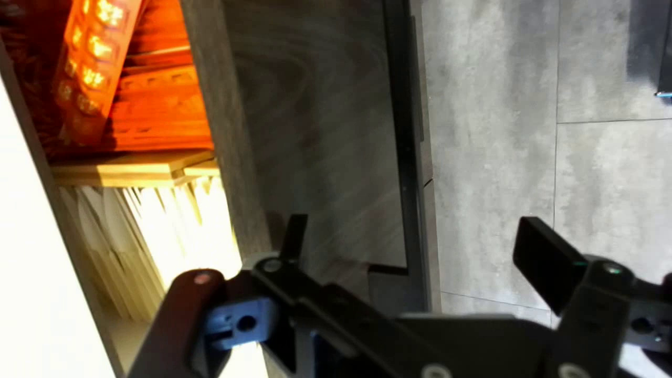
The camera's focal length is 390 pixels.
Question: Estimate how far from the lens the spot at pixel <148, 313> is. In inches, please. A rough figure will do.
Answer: About 14 inches.

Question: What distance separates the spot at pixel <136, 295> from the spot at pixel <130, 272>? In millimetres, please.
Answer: Around 26 millimetres.

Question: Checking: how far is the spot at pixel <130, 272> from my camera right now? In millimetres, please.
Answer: Roughly 361 millimetres.

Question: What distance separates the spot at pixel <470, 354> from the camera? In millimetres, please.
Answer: Somewhere near 84 millimetres.

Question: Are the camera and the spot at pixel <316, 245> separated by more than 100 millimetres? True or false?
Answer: True.

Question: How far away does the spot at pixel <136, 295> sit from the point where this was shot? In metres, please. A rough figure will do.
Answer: Depth: 0.37 metres.

